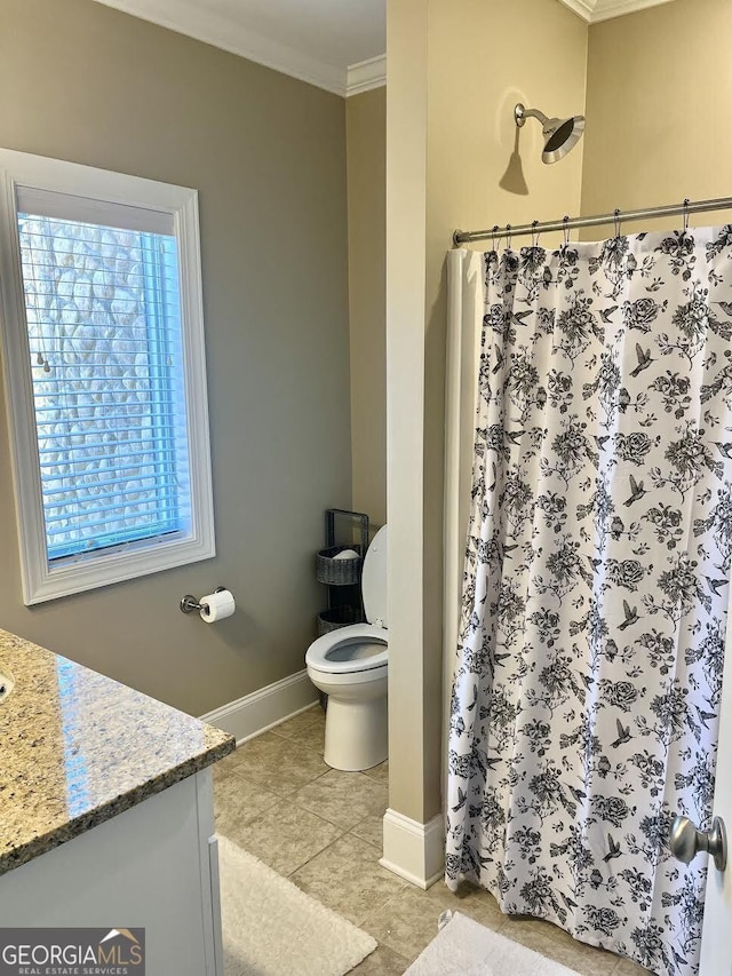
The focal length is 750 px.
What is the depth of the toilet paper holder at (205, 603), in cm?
283.8
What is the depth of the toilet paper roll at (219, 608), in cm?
283.8
